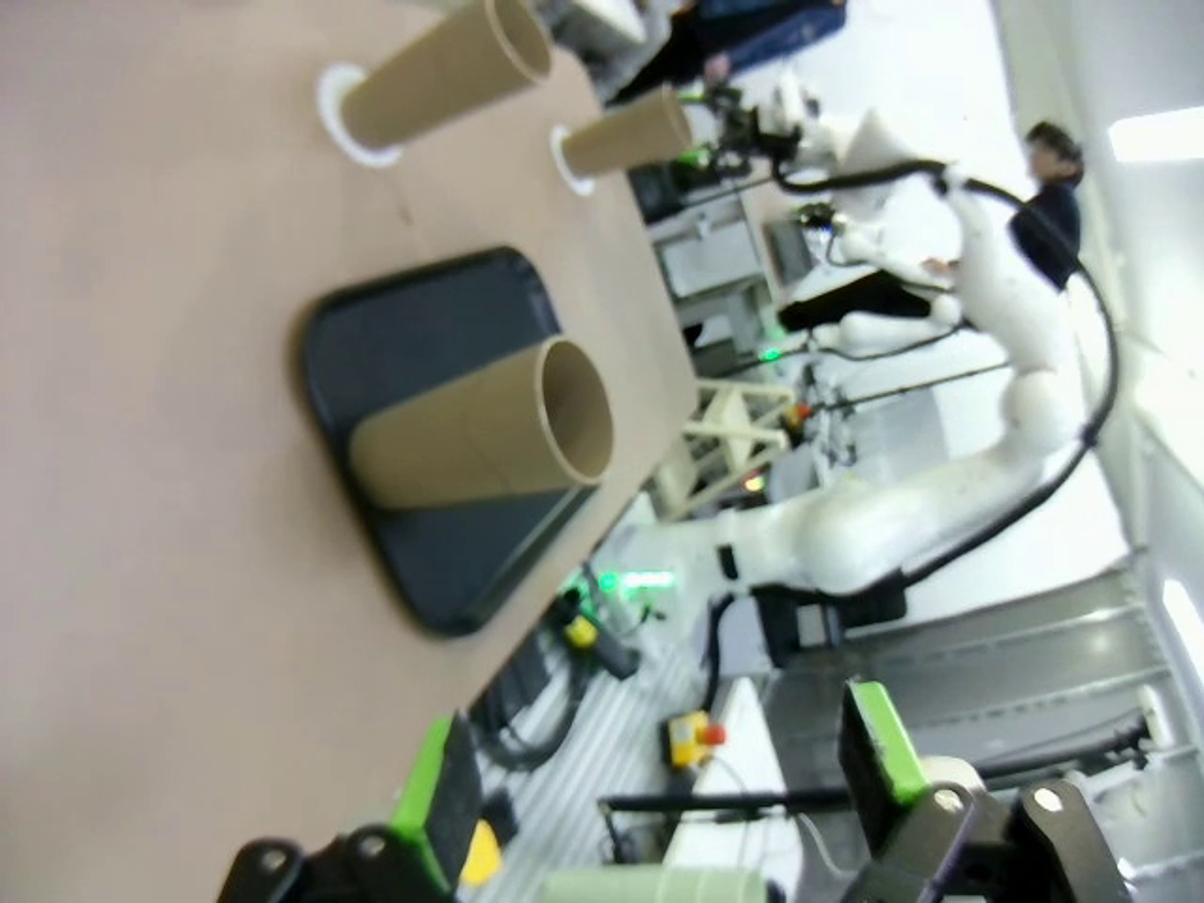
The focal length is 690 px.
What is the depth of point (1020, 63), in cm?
256.7
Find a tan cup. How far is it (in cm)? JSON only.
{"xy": [516, 427], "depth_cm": 35.6}
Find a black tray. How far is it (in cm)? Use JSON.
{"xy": [396, 337], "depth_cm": 48.8}
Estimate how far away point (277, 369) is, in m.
0.39
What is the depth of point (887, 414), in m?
2.54
